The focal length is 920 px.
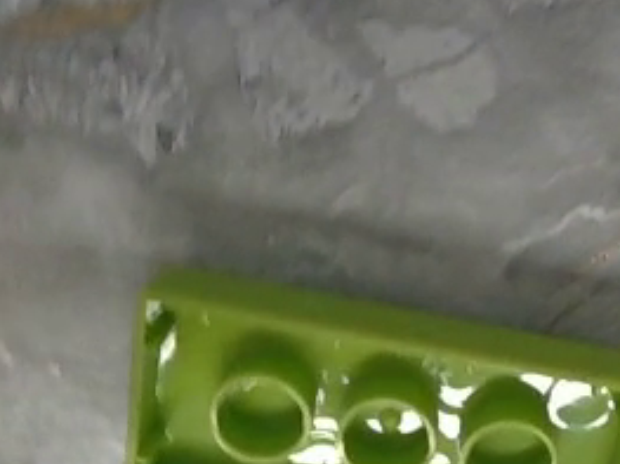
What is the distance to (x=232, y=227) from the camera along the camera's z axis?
122 millimetres

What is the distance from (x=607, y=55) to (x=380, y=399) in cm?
5.0

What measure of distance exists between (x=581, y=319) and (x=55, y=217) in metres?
0.07

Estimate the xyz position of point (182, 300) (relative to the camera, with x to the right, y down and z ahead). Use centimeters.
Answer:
(-1.4, 0.8, 11.2)

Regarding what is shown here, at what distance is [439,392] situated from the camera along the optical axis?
117mm

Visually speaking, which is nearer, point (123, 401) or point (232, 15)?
point (232, 15)

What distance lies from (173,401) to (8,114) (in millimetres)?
41

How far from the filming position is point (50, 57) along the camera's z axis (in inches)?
4.67

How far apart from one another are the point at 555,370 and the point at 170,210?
5.3 centimetres

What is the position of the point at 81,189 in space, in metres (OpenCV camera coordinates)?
(-0.028, -0.005, 0.124)

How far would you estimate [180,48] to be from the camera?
0.12m

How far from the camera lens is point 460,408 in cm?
11.7

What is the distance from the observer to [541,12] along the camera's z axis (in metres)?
0.11

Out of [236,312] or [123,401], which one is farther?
[123,401]

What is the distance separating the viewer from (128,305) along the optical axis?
128 mm

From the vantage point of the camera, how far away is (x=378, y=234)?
0.12 m

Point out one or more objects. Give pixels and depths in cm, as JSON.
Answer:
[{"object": "upturned green brick", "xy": [387, 422], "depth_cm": 12.0}]
